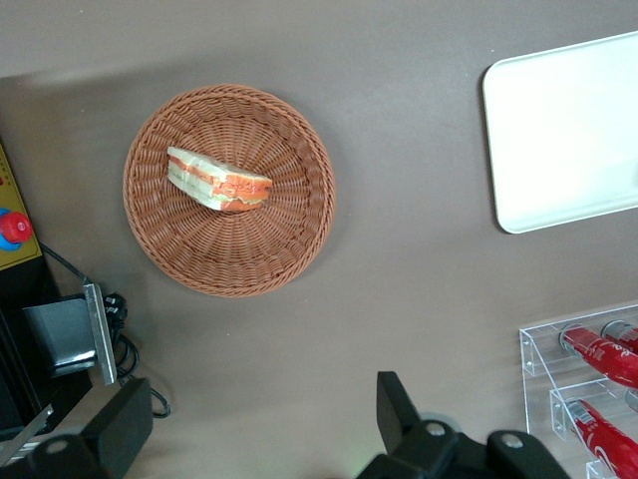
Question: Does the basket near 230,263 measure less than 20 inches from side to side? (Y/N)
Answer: Y

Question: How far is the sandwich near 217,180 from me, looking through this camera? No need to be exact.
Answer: Looks like 18 inches.

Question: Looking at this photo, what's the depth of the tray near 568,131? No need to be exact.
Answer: 24 inches, roughly.

